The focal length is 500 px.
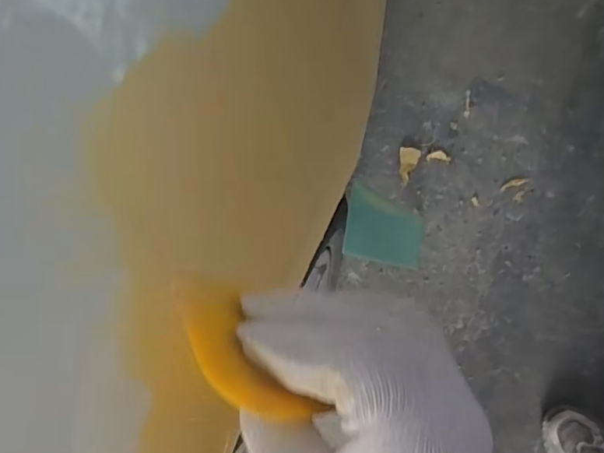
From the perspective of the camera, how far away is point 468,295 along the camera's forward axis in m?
0.901

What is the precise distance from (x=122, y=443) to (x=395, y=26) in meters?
0.931

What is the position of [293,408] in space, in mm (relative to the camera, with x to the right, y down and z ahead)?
(-2, 64, 172)

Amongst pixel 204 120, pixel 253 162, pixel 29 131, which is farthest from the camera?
pixel 253 162

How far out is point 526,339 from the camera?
34.24 inches

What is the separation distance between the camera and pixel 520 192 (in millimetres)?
908

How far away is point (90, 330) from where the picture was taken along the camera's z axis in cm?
19.9

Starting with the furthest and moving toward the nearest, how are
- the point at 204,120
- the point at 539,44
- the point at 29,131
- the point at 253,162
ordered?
the point at 539,44
the point at 253,162
the point at 204,120
the point at 29,131

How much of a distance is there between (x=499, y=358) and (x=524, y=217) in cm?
27.0

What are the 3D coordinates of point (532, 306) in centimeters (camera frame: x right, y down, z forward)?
(43.6, 15.0, 88.2)

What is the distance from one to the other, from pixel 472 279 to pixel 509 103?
13.35 inches

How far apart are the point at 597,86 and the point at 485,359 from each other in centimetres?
55.6

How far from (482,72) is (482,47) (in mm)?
49

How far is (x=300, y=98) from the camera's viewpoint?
0.313m

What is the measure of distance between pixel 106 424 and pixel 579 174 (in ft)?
3.084

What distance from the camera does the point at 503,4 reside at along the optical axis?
0.953m

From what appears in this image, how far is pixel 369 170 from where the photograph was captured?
0.970 m

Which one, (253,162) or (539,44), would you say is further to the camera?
(539,44)

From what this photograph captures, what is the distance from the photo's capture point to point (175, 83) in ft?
0.739

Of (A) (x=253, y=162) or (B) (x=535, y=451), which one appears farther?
(B) (x=535, y=451)

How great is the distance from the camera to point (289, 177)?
29.9 cm

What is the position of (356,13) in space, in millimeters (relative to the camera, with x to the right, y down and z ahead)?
(42, -149, 373)
